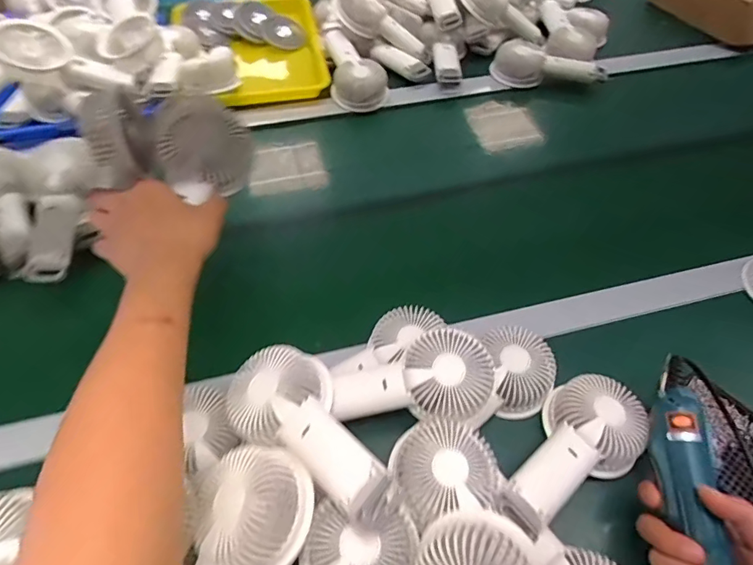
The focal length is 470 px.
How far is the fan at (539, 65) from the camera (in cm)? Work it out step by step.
Endpoints: (499, 47), (605, 79)
True span ≈ 18.7 cm
Span in the image = sqrt((605 - 499)^2 + (79 - 47)^2) = 111 px
Depth = focal length * true span / span in the image = 470 * 18.7 / 111 = 79.2 cm
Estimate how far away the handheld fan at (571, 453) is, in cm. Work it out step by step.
Endpoints: (631, 390), (510, 518)
True span ≈ 15.3 cm
Span in the image = sqrt((631 - 510)^2 + (518 - 390)^2) = 176 px
Depth = focal length * true span / span in the image = 470 * 15.3 / 176 = 40.9 cm
